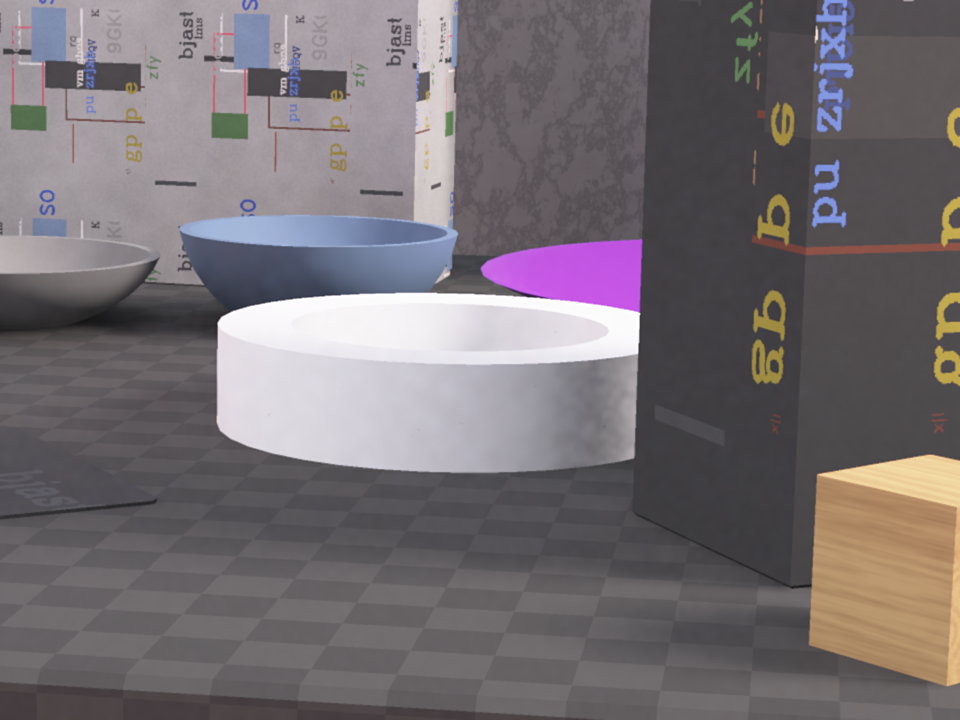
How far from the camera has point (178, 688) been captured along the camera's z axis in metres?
0.388

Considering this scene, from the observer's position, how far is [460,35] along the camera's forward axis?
469.8cm

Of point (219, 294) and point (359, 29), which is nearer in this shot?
point (219, 294)

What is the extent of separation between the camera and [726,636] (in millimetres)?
420

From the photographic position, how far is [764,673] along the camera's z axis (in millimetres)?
399

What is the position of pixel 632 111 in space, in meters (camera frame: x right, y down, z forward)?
(0.313, -0.510, 5.126)

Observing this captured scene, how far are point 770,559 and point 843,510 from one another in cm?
5.2

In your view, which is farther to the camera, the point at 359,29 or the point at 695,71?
the point at 359,29

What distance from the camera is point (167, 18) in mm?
815

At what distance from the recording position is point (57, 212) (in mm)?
833

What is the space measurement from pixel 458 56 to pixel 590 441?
4.188 metres

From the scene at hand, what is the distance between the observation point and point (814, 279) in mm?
443

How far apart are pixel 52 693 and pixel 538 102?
454.2cm

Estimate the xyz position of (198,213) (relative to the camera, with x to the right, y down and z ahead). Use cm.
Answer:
(-9.3, -4.8, 82.3)

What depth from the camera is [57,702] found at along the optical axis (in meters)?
0.391

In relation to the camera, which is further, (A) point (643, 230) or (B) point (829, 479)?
(A) point (643, 230)

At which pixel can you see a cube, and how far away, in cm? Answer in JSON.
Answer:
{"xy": [890, 566], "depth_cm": 40.1}

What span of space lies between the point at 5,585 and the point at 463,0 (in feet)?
14.140
